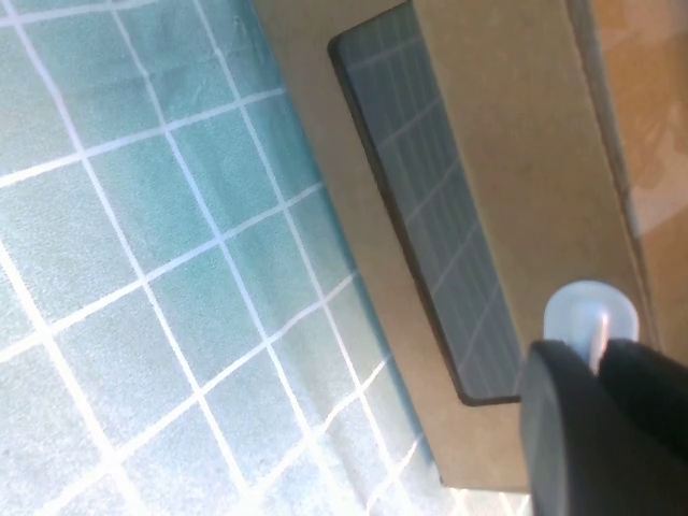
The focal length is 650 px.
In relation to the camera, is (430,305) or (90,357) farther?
(430,305)

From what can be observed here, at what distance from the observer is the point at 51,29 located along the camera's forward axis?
226 mm

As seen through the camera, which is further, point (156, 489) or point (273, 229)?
point (273, 229)

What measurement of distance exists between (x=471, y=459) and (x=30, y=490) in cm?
20.5

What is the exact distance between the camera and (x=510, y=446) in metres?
0.31

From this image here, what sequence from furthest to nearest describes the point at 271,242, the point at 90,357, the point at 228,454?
the point at 271,242 > the point at 228,454 > the point at 90,357

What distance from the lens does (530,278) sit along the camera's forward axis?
0.26 metres

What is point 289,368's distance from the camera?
0.915 feet

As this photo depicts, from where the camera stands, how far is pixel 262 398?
0.871ft

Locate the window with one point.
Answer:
(430, 247)

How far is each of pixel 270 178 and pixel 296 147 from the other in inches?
1.01

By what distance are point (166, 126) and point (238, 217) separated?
4.6 centimetres

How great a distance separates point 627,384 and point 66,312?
174 mm

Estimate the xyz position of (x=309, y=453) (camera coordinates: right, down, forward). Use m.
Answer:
(-0.011, 0.080, 0.279)

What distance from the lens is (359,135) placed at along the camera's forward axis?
28.6 centimetres

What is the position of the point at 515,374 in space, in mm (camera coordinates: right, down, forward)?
(80, 48, 289)

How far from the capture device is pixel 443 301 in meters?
0.29

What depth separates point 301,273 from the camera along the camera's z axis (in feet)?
0.96
